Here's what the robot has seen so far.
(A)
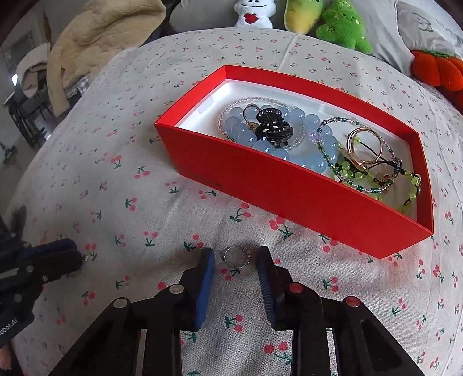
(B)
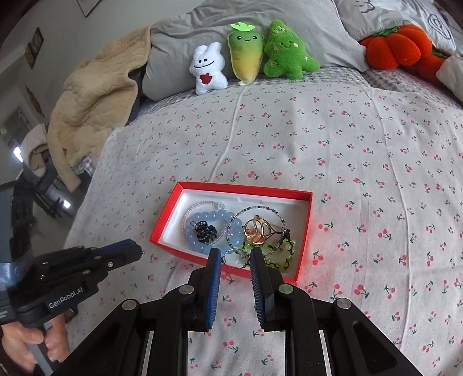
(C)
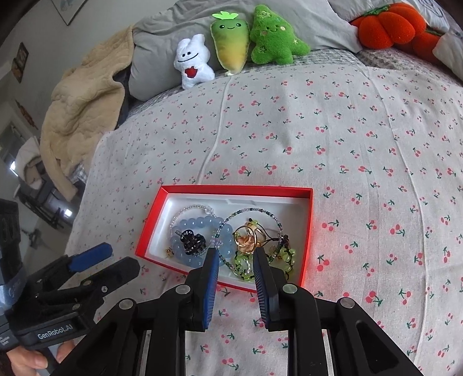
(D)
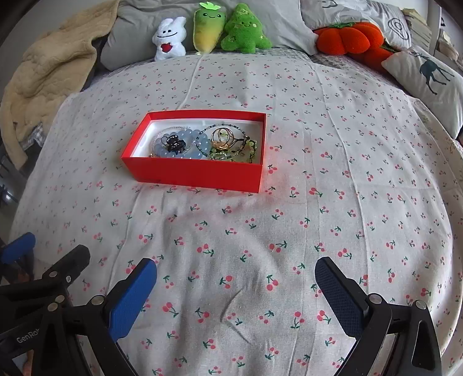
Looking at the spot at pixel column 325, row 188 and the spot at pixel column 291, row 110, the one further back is the spot at pixel column 291, row 110.
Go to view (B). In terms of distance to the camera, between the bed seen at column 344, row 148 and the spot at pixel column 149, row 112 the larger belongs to the spot at pixel column 149, row 112.
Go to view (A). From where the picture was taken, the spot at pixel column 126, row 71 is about 0.38 metres away.
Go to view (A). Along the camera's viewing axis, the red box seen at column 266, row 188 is 0.11 metres out.
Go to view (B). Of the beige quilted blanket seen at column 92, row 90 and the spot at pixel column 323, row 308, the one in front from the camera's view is the spot at pixel column 323, row 308.
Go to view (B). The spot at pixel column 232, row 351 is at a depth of 0.15 metres.
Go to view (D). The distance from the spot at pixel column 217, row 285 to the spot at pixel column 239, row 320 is 0.04 metres.
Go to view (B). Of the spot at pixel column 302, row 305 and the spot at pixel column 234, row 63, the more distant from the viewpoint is the spot at pixel column 234, row 63.
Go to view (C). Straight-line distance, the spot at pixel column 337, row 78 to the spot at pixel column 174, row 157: 0.35 metres.
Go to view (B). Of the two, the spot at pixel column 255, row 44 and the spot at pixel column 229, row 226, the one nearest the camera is the spot at pixel column 229, row 226.
